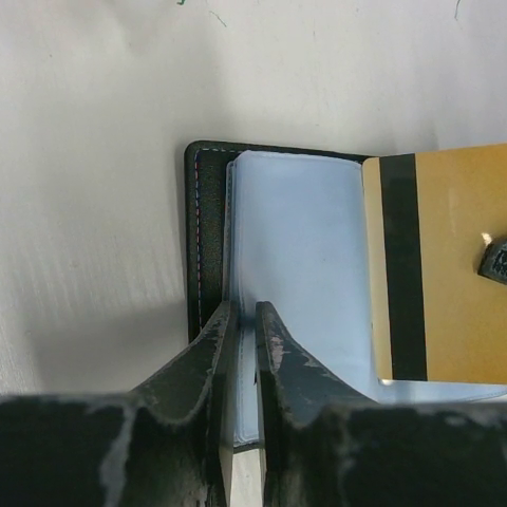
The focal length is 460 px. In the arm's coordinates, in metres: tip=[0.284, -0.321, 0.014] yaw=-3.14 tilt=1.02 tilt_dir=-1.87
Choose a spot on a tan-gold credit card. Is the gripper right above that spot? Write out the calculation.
Tan-gold credit card: at (442, 195)
Spot straight below the gripper: (236, 310)
Error right in the picture ≈ 0.065 m
Error up in the picture ≈ 0.039 m
Picture right, in the arm's axes = (cos(yaw), sin(yaw)) = (cos(-3.14), sin(-3.14)) = (-1.000, -0.002)
Picture up, in the arm's axes = (-sin(yaw), cos(yaw)) = (0.002, -1.000)
Move = error right × picture right + error up × picture up = 0.065 × (-1.000, -0.002) + 0.039 × (0.002, -1.000) = (-0.065, -0.039) m
Target = tip + move = (0.284, -0.321) + (-0.065, -0.039) = (0.219, -0.360) m
Length of the move = √((-0.065)² + (-0.039)²) = 0.076 m
Lined up (within 0.02 m)? 0.076 ≥ 0.02, so no
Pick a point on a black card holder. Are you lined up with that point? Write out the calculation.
Black card holder: at (209, 155)
Spot straight below the gripper: (236, 310)
Error right in the picture ≈ -0.012 m
Error up in the picture ≈ 0.051 m
Picture right, in the arm's axes = (cos(yaw), sin(yaw)) = (cos(-3.14), sin(-3.14)) = (-1.000, -0.002)
Picture up, in the arm's axes = (-sin(yaw), cos(yaw)) = (0.002, -1.000)
Move = error right × picture right + error up × picture up = -0.012 × (-1.000, -0.002) + 0.051 × (0.002, -1.000) = (0.012, -0.051) m
Target = tip + move = (0.284, -0.321) + (0.012, -0.051) = (0.296, -0.372) m
Length of the move = √(0.012² + (-0.051)²) = 0.052 m
Lined up (within 0.02 m)? 0.052 ≥ 0.02, so no
